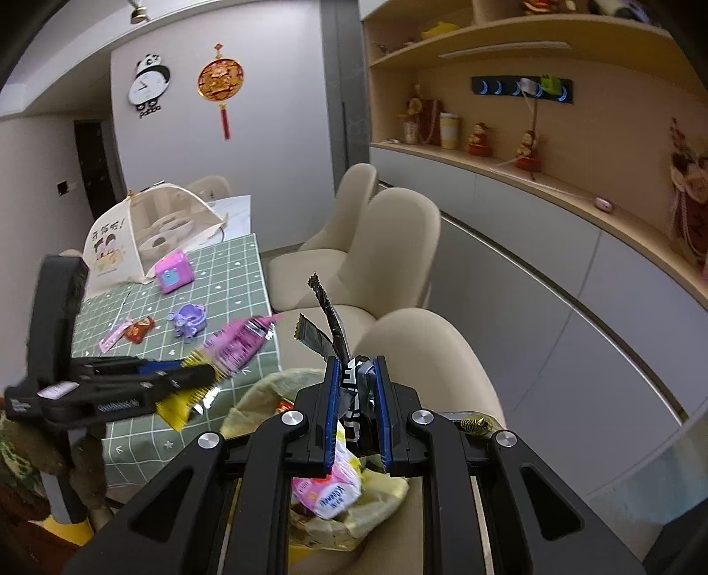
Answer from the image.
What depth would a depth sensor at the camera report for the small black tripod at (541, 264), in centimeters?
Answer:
I don't see the small black tripod anywhere in the frame.
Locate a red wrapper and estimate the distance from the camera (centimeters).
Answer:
(140, 330), 44.6 centimetres
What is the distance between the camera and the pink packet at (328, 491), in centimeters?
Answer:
I'd estimate 23.5 centimetres.
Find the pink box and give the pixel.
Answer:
(173, 272)
